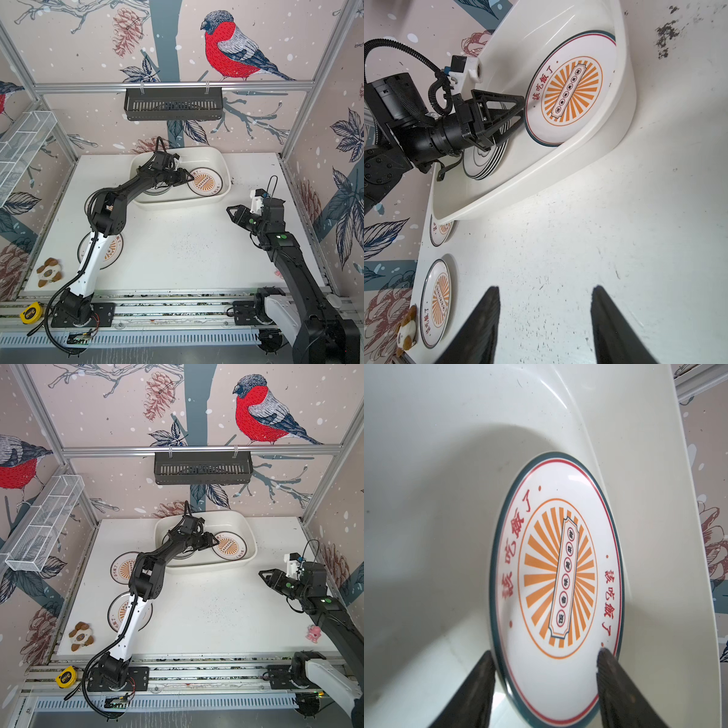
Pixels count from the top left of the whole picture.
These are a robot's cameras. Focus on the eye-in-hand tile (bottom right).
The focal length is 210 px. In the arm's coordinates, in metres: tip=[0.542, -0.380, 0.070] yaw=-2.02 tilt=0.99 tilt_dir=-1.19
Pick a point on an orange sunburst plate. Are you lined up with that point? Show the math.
Orange sunburst plate: at (552, 569)
Going straight down, the gripper lands at: (513, 650)
Offset right in the image ≈ 0.033 m
Offset up in the image ≈ 0.042 m
Image right, in the arm's axes = (cos(yaw), sin(yaw)) = (cos(-2.02), sin(-2.02)) = (-0.434, -0.901)
Image up, in the arm's axes = (-sin(yaw), cos(yaw)) = (0.901, -0.434)
Move = offset right × image right + offset up × image up = 0.033 × (-0.434, -0.901) + 0.042 × (0.901, -0.434) = (0.024, -0.048) m
Goal = tip + move = (0.542, -0.380) + (0.024, -0.048) = (0.566, -0.428) m
Distance to move = √(0.024² + (-0.048)²) = 0.054 m
Lined up (within 0.02 m)? 0.054 ≥ 0.02, so no
